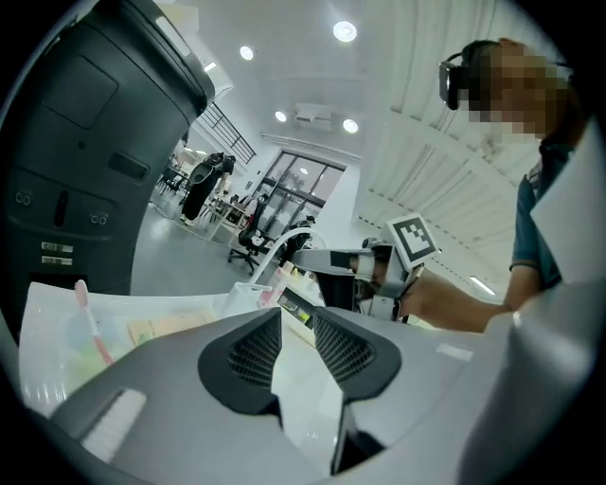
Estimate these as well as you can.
The depth at the spot at pixel x=313, y=144 is 5.0 meters.
The estimated depth of the spot at pixel x=413, y=188 from the camera is 2.1 meters.
The spot at pixel x=420, y=173 lies at roughly 1.7 meters from the camera.
In camera coordinates, the spot at pixel x=381, y=183 has a depth of 2.5 meters.
Looking through the camera, the spot at pixel x=185, y=235 is about 1.8 meters away.
From the camera's viewpoint, the closer of the spot at pixel x=415, y=296 and the spot at pixel x=347, y=332 is the spot at pixel x=347, y=332.
